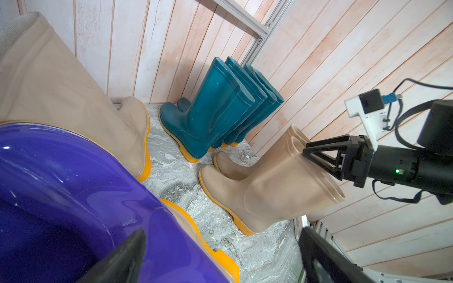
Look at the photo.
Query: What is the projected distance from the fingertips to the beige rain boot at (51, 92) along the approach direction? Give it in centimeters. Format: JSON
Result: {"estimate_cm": 12.7}
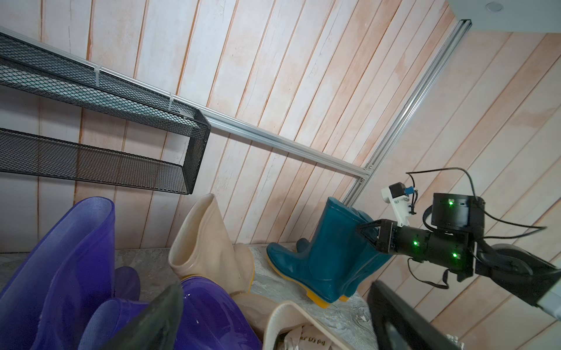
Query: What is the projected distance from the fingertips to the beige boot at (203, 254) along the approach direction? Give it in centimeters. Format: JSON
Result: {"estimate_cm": 16.5}
